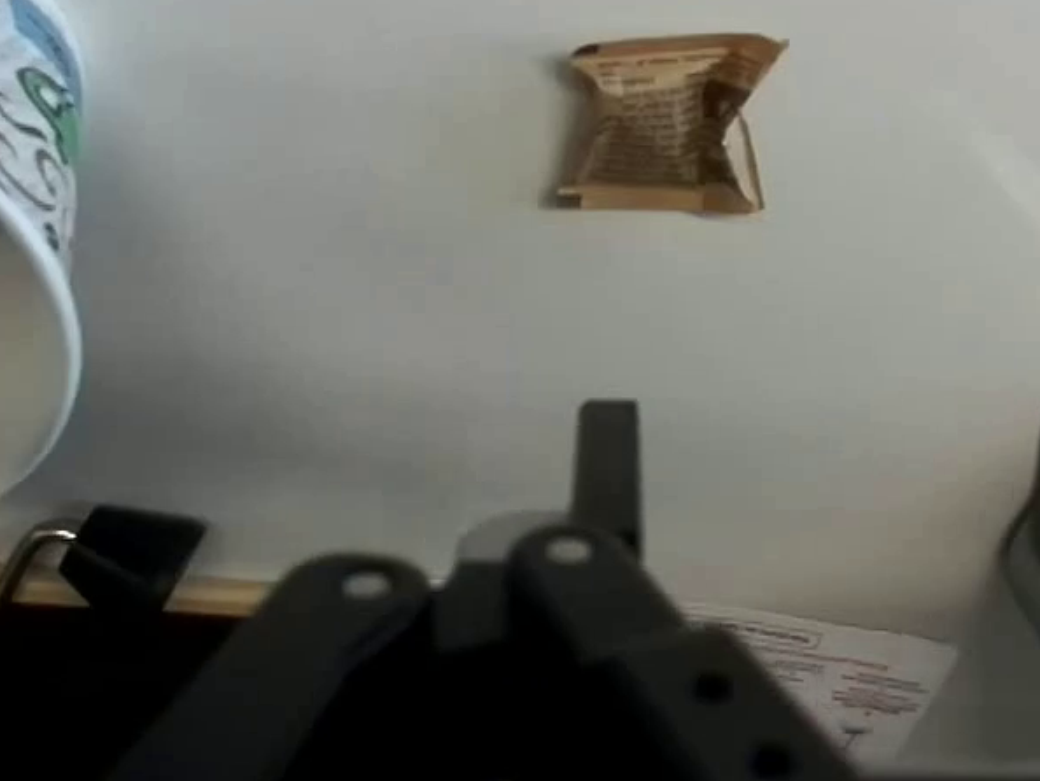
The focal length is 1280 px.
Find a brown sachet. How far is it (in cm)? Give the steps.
Pixel: (659, 160)
Opposite edges: (668, 209), (673, 38)
Size in pixels = sqrt((673 - 668)^2 + (209 - 38)^2) = 171 px
True size: about 4.6 cm
Distance = focal length * true size / size in pixels = 1280 * 4.6 / 171 = 34.4 cm
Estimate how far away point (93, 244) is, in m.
0.331
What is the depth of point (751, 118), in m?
0.341
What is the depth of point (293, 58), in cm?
31.2
